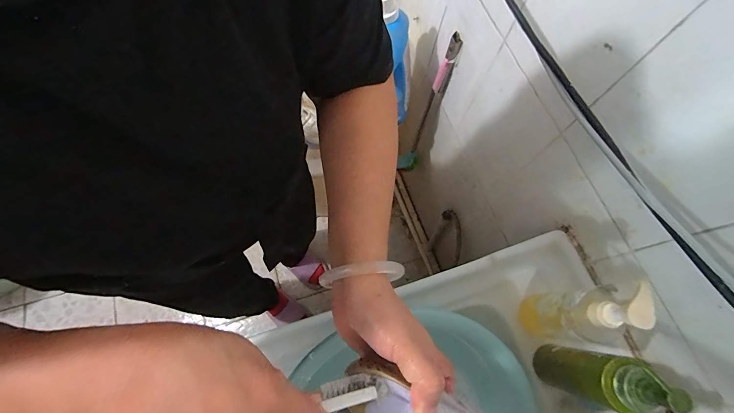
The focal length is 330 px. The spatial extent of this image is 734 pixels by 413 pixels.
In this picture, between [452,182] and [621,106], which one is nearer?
[621,106]

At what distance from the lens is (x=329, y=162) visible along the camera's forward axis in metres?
0.341

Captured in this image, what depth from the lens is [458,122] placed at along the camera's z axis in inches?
33.50

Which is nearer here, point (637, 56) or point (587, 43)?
point (637, 56)

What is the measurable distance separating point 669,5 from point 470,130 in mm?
465

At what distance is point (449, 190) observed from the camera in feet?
3.291

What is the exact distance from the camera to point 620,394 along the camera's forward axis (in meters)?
0.355

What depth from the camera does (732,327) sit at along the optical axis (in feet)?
1.229

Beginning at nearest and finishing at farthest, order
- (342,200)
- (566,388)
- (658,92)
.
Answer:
(342,200)
(658,92)
(566,388)

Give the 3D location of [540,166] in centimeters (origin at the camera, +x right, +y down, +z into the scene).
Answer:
(31.5, -7.3, 60.5)

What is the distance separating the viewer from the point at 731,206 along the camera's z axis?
34.2cm

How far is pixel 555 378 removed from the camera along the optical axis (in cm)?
50.0

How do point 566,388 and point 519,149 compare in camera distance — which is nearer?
point 566,388

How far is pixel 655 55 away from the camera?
0.375 meters

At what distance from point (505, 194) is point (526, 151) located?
131mm

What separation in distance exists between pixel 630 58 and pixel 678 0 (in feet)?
0.226

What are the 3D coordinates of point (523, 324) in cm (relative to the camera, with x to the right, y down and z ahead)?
(26.1, 19.7, 55.4)

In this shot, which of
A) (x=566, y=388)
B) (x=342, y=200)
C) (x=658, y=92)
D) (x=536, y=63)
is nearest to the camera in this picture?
(x=342, y=200)

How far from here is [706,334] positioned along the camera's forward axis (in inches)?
15.77

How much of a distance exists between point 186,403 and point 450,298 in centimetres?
47.5

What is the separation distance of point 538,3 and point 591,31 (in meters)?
0.105

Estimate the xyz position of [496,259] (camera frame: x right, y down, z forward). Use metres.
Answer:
(0.218, 0.089, 0.559)

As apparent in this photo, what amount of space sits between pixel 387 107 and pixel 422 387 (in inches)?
9.86
